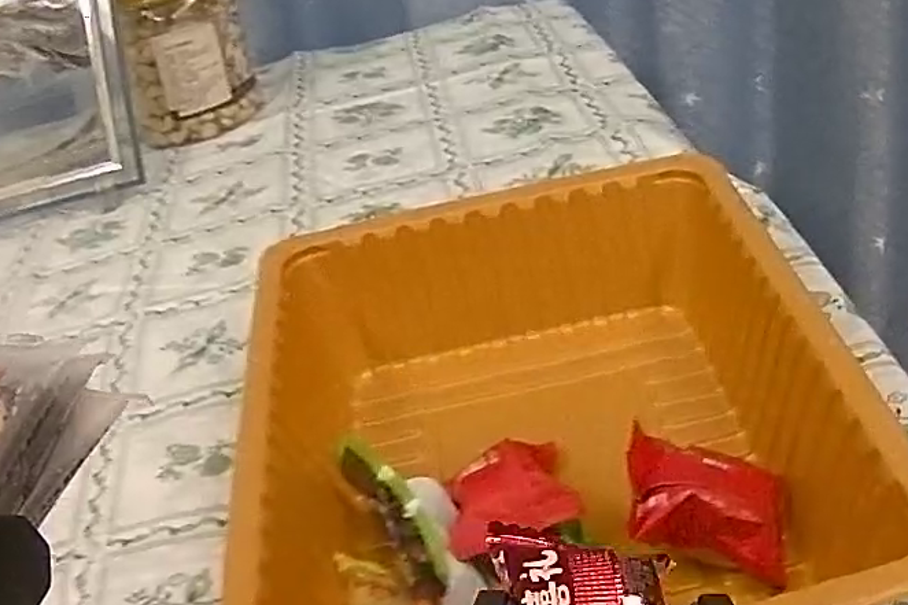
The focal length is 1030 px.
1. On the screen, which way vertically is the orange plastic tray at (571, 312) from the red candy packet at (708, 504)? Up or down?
up
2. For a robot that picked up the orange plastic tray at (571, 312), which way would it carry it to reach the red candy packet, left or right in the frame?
right
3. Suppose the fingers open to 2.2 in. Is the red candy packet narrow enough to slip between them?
yes
